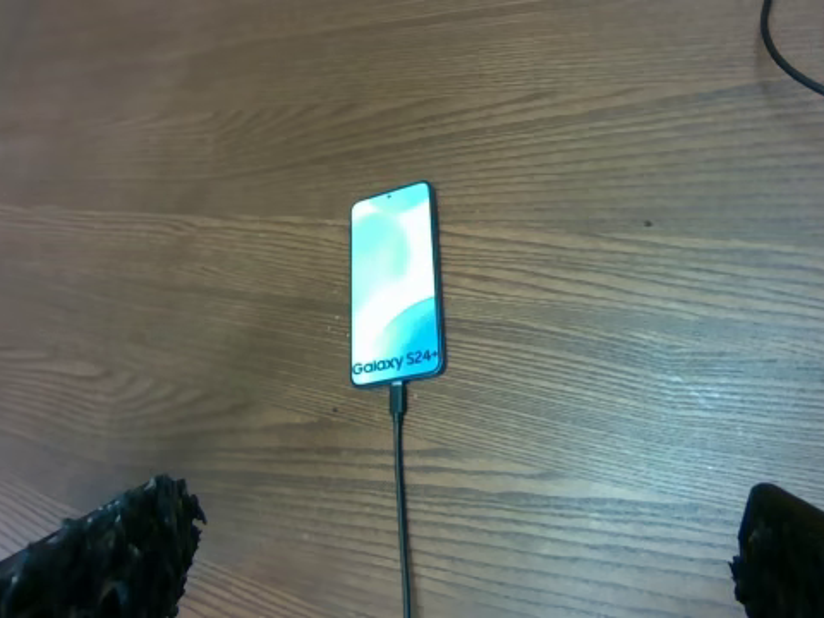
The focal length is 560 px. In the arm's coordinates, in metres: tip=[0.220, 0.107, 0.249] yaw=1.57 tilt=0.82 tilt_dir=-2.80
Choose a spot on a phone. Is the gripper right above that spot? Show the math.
Phone: at (397, 337)
Going straight down, the gripper lands at: (625, 503)
Error right in the picture ≈ -0.154 m
Error up in the picture ≈ 0.114 m
Picture right, in the arm's axes = (cos(yaw), sin(yaw)) = (cos(1.57), sin(1.57)) = (0.001, 1.000)
Picture up, in the arm's axes = (-sin(yaw), cos(yaw)) = (-1.000, 0.001)
Move = error right × picture right + error up × picture up = -0.154 × (0.001, 1.000) + 0.114 × (-1.000, 0.001) = (-0.114, -0.154) m
New position = tip + move = (0.220, 0.107) + (-0.114, -0.154) = (0.106, -0.047) m
Distance to move = √((-0.114)² + (-0.154)²) = 0.192 m
Lined up (within 0.02 m)? 0.192 ≥ 0.02, so no
